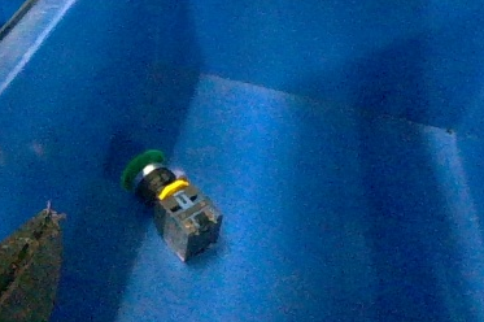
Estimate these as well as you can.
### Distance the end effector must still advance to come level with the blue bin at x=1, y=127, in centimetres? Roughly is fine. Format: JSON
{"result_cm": 11}

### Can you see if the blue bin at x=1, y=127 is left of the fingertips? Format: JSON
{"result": true}

